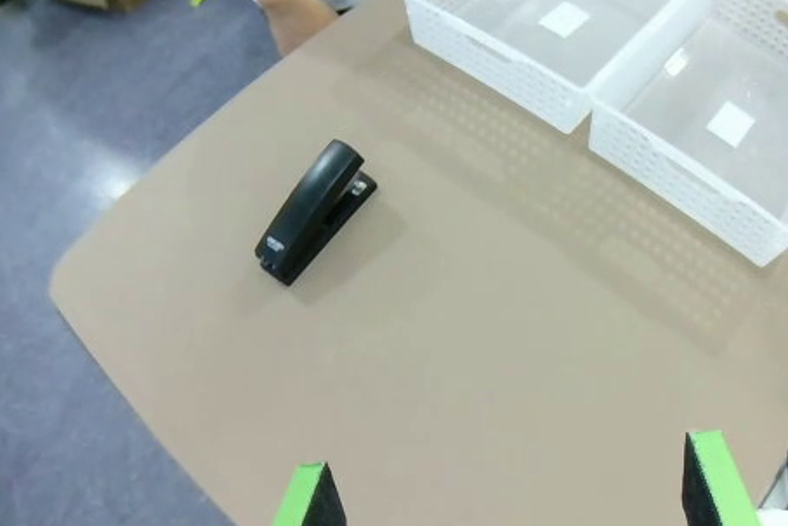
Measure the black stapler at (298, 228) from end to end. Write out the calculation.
Real size ≈ 11.7 cm
Opposite edges: (264, 269), (360, 157)
Size in the image = sqrt((360 - 264)^2 + (269 - 157)^2) = 148 px
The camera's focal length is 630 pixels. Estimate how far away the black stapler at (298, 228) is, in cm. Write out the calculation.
Depth = focal length * real size / size in the image = 630 * 11.7 / 148 = 49.8 cm
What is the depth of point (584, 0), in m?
0.645
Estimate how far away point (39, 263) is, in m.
1.556
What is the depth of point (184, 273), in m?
0.514
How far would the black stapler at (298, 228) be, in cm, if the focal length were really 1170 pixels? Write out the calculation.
Depth = focal length * real size / size in the image = 1170 * 11.7 / 148 = 92.5 cm
